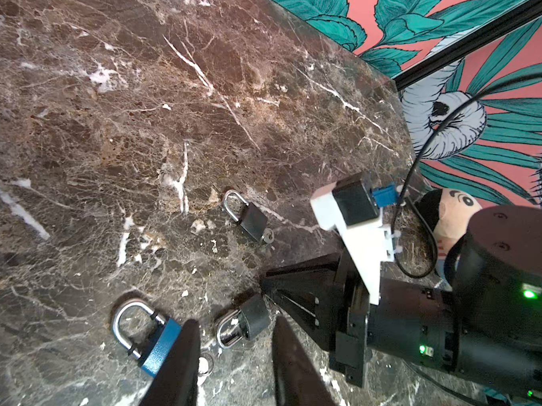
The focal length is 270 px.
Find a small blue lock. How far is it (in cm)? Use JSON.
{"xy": [151, 359], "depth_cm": 20.0}
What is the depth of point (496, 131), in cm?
60.2
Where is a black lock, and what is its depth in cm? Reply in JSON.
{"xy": [252, 220], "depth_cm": 29.5}
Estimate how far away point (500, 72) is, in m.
0.608
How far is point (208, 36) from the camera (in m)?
0.354
